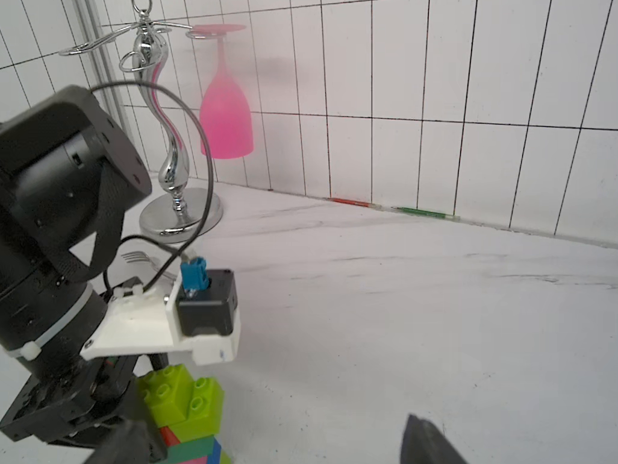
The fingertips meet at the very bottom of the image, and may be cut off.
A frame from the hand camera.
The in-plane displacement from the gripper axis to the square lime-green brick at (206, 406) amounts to 4.9 centimetres left and 15.2 centimetres down.
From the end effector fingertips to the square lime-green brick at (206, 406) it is 20.8 centimetres.
